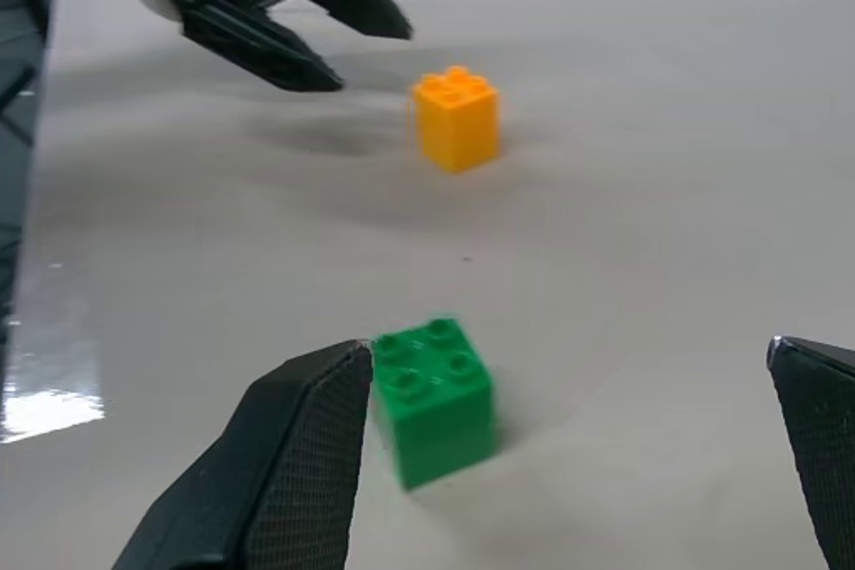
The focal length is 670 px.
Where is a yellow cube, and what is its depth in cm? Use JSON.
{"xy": [455, 104], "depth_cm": 31.1}
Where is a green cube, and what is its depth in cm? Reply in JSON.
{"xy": [434, 393], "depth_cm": 18.3}
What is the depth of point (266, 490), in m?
0.062
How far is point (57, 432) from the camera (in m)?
0.209
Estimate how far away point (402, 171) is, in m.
0.332
